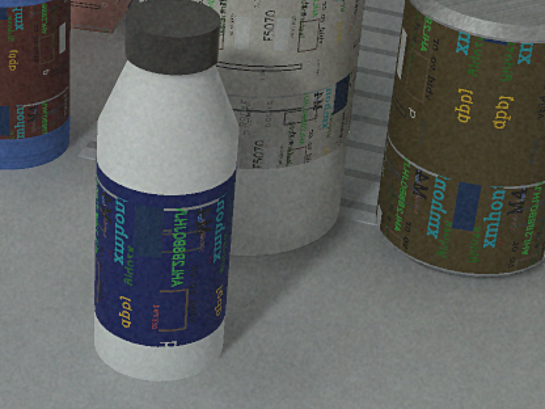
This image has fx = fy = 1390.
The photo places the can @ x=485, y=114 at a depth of 20.1 in.
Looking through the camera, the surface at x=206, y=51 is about 17.1 in away.
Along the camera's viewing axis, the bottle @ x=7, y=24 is 22.1 in out.
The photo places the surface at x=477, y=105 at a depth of 20.1 in.
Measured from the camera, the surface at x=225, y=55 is 20.0 in away.
